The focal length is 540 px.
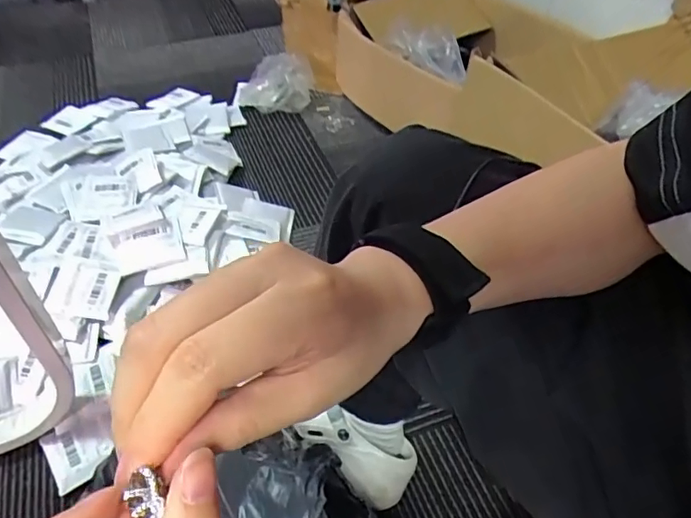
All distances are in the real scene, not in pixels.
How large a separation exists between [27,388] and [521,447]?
75.8 centimetres

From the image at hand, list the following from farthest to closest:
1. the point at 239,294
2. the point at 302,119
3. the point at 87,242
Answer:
the point at 302,119
the point at 87,242
the point at 239,294

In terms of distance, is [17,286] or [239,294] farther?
[17,286]

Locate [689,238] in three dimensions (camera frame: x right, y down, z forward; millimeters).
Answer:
(188, -11, 297)

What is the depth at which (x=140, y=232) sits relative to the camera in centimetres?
98.3

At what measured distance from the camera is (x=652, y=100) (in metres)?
0.815

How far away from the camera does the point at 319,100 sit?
5.086 feet

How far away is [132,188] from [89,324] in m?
0.304

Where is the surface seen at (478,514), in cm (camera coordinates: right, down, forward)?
(18.1, 34.7, 74.0)

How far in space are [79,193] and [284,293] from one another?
1.074m

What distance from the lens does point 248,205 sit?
3.798 ft

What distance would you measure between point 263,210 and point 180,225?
0.209 m

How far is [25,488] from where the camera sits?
0.770 meters

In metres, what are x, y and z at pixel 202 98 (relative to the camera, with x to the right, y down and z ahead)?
(-0.391, -0.437, 1.481)

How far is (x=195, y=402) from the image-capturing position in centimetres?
14.7

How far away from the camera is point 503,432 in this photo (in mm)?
411

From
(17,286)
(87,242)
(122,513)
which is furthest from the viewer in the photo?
(87,242)

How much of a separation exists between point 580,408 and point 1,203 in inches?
47.24

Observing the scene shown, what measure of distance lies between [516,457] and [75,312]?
0.746 metres

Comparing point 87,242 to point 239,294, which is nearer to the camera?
point 239,294

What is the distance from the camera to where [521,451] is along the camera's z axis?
406mm

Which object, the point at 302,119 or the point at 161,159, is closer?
the point at 161,159

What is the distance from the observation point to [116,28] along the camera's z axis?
1686 millimetres
